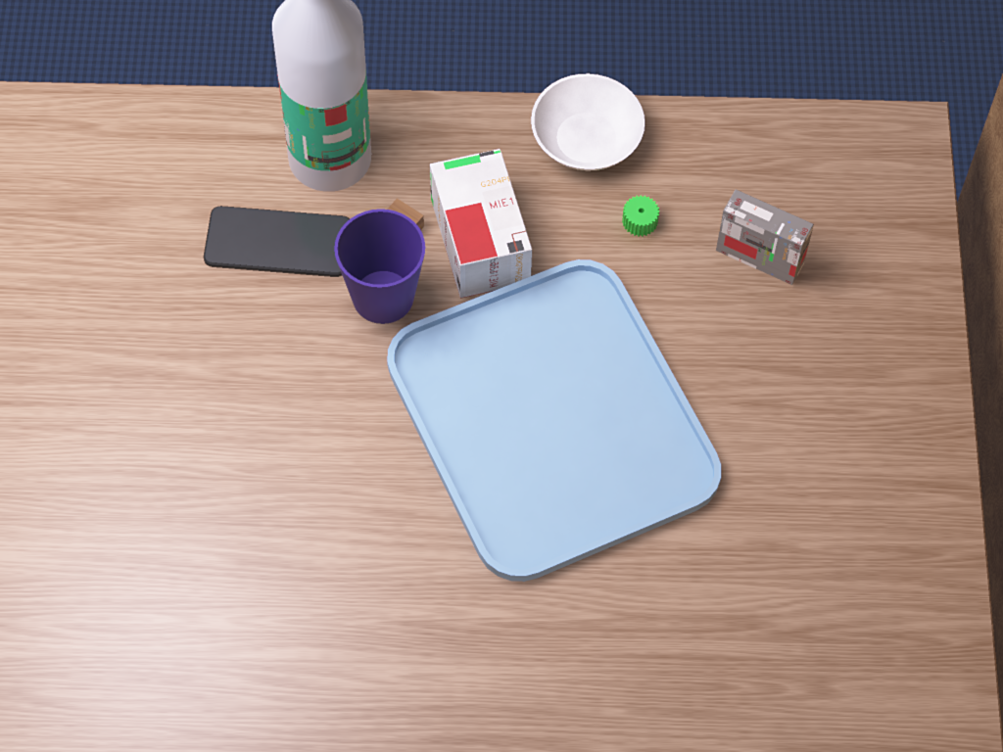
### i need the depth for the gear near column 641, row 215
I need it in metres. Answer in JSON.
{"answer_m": 2.42}

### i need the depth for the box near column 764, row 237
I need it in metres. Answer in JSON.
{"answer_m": 2.36}

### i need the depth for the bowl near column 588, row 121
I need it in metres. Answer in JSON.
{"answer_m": 2.49}

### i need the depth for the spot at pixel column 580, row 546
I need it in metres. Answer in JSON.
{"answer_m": 2.27}

